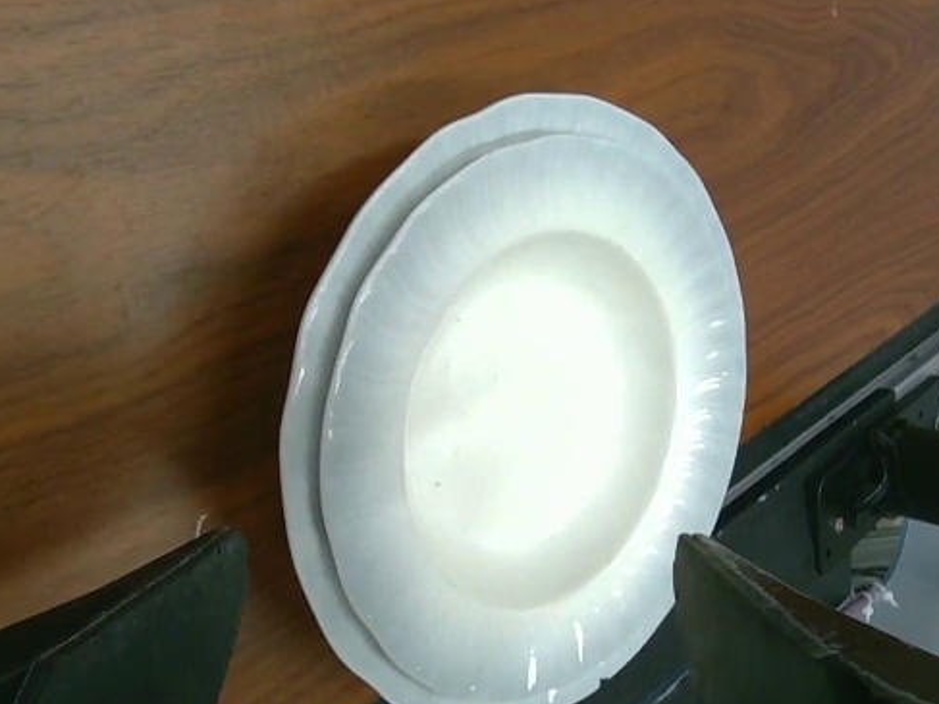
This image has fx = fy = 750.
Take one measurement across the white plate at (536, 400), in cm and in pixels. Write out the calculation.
True span ≈ 17.4 cm
Edge pixels: (468, 695), (599, 142)
Apparent span = sqrt((599 - 468)^2 + (695 - 142)^2) = 568 px
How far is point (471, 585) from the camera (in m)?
0.241
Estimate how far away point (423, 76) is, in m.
0.238
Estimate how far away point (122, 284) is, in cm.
19.1
